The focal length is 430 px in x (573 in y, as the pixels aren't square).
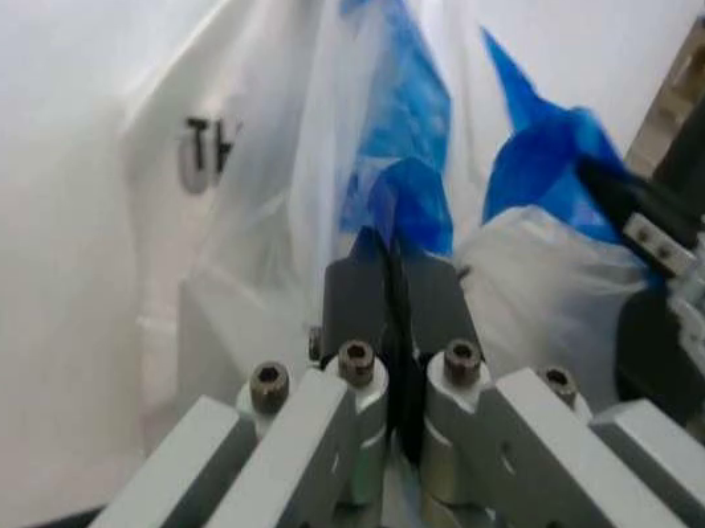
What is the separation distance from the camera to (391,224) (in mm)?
135

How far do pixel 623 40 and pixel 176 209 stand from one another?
0.514 m

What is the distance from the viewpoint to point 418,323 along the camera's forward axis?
10.0 cm

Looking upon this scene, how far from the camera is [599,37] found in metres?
0.483

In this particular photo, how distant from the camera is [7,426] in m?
0.400

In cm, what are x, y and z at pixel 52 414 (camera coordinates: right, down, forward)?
(-29.4, 11.1, 41.5)

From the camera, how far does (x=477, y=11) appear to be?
398mm

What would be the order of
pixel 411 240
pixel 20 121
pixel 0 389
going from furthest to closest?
pixel 0 389
pixel 20 121
pixel 411 240

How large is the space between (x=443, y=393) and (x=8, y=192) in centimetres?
35.3

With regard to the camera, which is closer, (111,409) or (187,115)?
(187,115)

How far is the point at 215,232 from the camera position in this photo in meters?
0.338

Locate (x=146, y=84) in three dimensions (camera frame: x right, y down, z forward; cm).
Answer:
(-15.1, -9.9, 30.8)

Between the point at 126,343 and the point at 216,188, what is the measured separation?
0.564 feet

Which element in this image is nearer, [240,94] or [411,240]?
[411,240]

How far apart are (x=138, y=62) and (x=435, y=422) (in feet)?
0.986

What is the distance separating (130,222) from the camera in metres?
0.353

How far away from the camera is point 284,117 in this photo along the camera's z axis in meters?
0.311

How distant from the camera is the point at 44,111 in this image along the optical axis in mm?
291

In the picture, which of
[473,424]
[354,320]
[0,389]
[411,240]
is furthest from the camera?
[0,389]

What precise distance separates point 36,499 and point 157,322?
25.2 centimetres

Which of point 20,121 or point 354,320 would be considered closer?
point 354,320

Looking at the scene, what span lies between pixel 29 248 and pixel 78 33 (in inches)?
5.45

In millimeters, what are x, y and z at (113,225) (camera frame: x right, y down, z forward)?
(-198, -24, 350)
